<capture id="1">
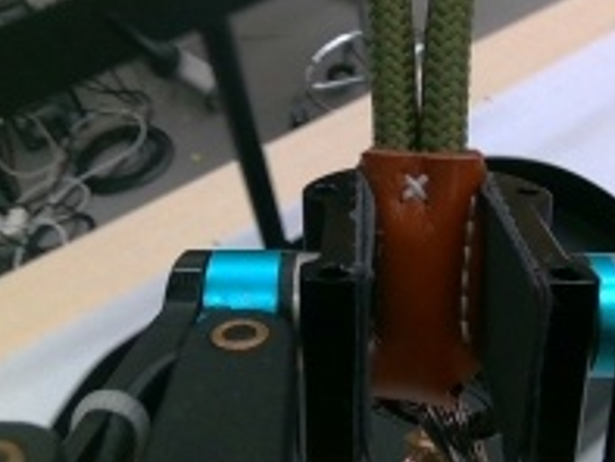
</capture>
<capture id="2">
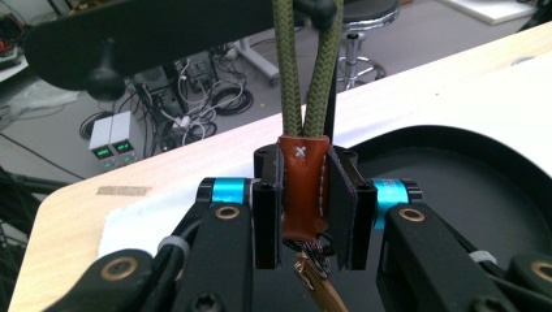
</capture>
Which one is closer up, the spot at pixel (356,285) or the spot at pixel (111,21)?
spot at pixel (111,21)

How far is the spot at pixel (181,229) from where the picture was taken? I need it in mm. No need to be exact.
70

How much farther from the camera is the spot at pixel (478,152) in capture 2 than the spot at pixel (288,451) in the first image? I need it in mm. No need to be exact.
201

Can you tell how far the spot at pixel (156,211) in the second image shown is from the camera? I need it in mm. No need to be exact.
281

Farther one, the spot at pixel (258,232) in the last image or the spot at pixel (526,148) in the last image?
spot at pixel (526,148) in the last image

